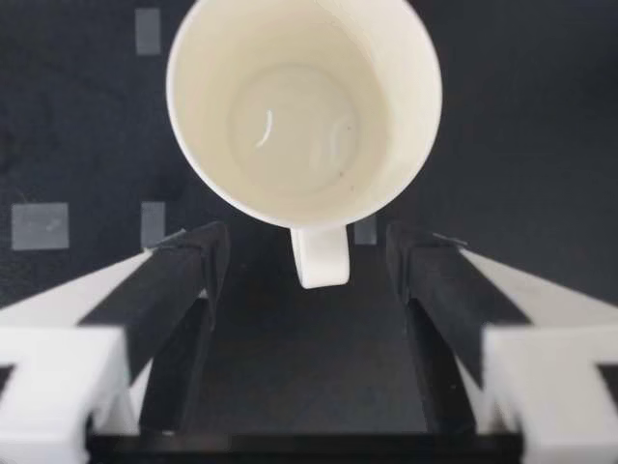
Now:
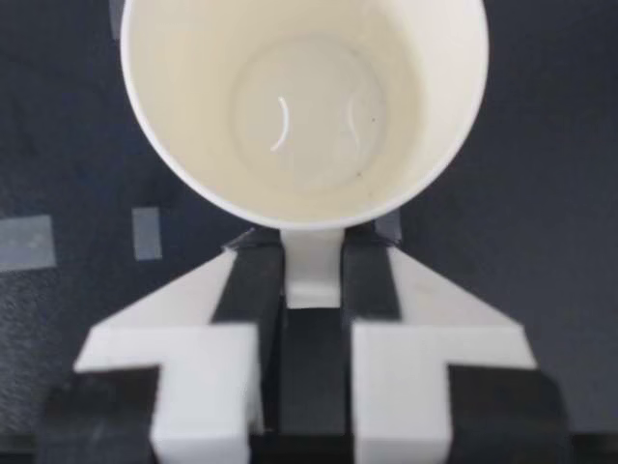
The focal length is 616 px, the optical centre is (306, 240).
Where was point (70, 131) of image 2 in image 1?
[92, 130]
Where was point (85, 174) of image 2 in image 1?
[102, 168]
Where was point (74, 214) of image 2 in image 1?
[89, 203]
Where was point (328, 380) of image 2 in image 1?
[304, 365]
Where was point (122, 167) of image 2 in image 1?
[135, 165]
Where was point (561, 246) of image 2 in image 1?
[512, 261]
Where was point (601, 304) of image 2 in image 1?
hidden
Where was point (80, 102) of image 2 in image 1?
[102, 105]
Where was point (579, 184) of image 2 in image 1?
[531, 208]
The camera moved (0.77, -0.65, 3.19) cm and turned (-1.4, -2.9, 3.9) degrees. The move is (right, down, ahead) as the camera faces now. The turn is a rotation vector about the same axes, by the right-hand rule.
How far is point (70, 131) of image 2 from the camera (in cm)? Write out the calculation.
Same point in image 1: (92, 130)
Lens distortion: small
With the camera's turn undone = (92, 130) rotated by (1.4, 2.9, -3.9) degrees = (118, 130)
Disparity in x = 118 - 70 = 48 px
Pixels from centre = 118 - 306 = -188 px
Depth = (focal length * move right - pixels from centre * move ahead) / disparity = (616 * 0.77 - (-188) * 3.19) / 48 = (474.32 - (-599.72)) / 48 = 1074.04 / 48 = 22.4 cm
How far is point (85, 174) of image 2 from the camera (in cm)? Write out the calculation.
Same point in image 1: (102, 168)
Lens distortion: small
With the camera's turn undone = (102, 168) rotated by (1.4, 2.9, -3.9) degrees = (131, 167)
Disparity in x = 131 - 85 = 46 px
Pixels from centre = 131 - 306 = -175 px
Depth = (focal length * move right - pixels from centre * move ahead) / disparity = (616 * 0.77 - (-175) * 3.19) / 46 = (474.32 - (-558.25)) / 46 = 1032.57 / 46 = 22.4 cm
